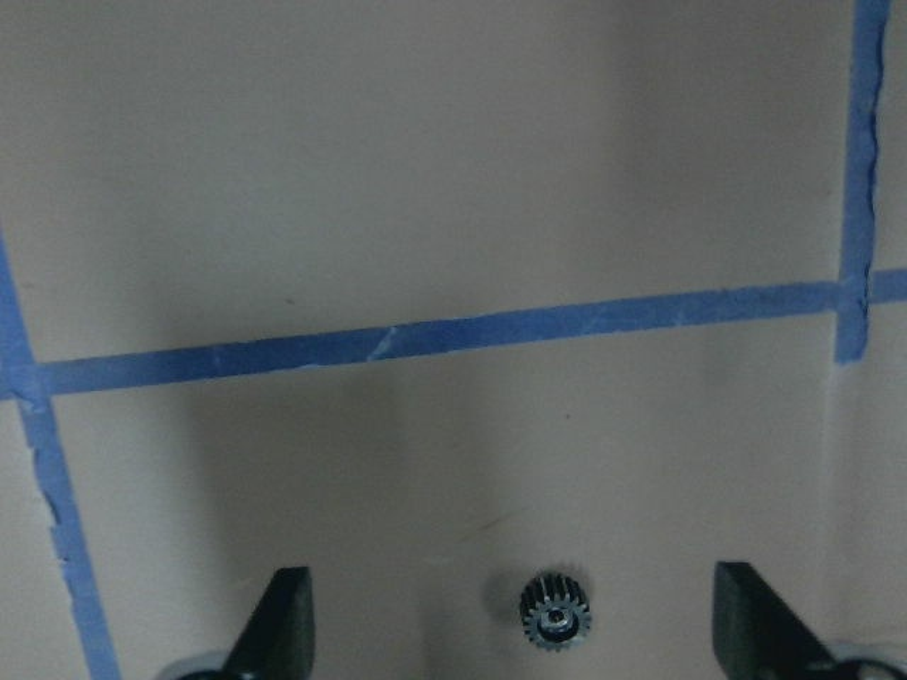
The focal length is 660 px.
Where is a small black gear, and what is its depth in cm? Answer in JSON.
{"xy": [556, 615], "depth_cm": 21.2}
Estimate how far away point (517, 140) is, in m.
0.178
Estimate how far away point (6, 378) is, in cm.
18.9
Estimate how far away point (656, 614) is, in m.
0.217
